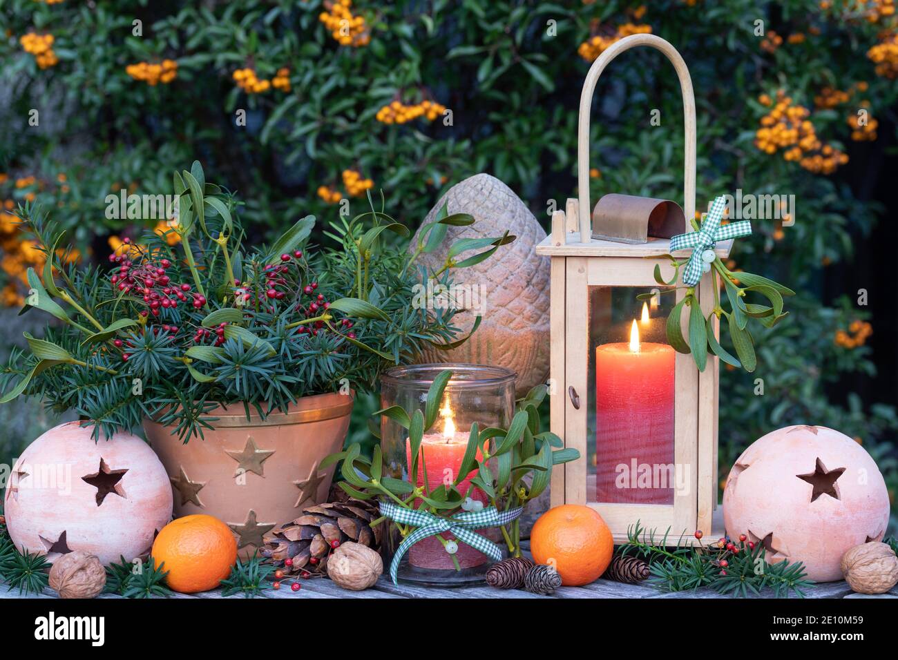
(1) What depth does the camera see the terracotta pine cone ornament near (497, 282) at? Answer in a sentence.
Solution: The terracotta pine cone ornament near (497, 282) lies at roughly 1.22 metres from the camera.
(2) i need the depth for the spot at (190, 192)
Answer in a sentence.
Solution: The range from the camera to the spot at (190, 192) is 1.14 metres.
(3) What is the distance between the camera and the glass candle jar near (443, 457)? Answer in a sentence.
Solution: From where the picture was taken, the glass candle jar near (443, 457) is about 1.11 metres away.
